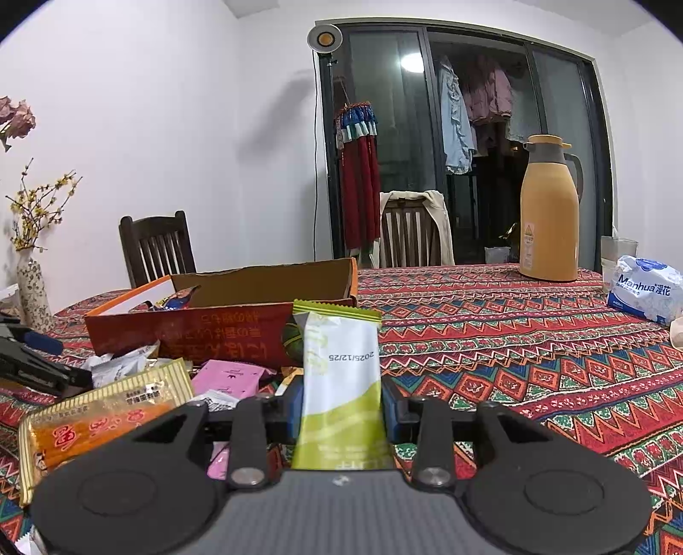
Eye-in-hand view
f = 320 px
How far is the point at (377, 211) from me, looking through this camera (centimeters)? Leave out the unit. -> 158.4
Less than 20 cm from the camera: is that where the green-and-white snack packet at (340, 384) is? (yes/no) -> Yes
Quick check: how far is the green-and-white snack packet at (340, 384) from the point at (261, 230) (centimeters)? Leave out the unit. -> 200.4
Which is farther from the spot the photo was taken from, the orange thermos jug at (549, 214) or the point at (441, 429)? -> orange thermos jug at (549, 214)
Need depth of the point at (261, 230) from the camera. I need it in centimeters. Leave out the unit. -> 198.3
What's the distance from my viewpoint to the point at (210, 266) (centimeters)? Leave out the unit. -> 155.7
